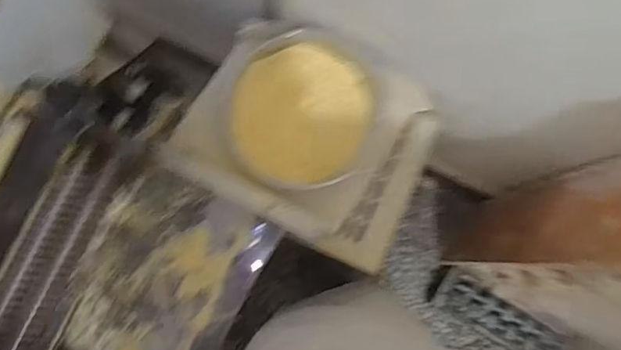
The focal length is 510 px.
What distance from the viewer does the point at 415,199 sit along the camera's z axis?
1381mm

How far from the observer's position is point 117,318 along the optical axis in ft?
2.68

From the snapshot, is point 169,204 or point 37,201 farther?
point 169,204

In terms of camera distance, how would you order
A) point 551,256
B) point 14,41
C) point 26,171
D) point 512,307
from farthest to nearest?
point 512,307 → point 551,256 → point 26,171 → point 14,41

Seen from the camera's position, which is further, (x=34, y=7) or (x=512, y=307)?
(x=512, y=307)

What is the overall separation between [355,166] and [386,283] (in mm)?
572

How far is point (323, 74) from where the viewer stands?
86.5 cm

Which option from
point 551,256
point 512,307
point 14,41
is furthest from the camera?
point 512,307

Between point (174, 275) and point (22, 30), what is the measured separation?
49.3cm

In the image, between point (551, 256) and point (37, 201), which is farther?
point (551, 256)

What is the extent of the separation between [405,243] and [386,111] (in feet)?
1.95

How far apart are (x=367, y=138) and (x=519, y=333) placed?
2.488 feet

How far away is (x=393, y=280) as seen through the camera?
136.5cm

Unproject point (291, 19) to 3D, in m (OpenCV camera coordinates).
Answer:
(-0.032, -0.238, 0.797)

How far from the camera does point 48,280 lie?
61.6 cm

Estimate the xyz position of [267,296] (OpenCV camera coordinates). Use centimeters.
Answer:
(-11.5, 31.8, 131.6)

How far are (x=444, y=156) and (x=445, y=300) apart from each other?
1.191 ft

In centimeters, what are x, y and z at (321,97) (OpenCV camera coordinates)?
(1.6, -12.9, 86.9)

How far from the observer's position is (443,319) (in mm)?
1346

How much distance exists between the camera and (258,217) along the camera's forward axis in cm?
79.5

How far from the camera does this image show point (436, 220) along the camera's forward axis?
4.705ft

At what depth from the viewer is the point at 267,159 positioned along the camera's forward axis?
0.83 m

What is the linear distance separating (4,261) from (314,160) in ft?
1.62
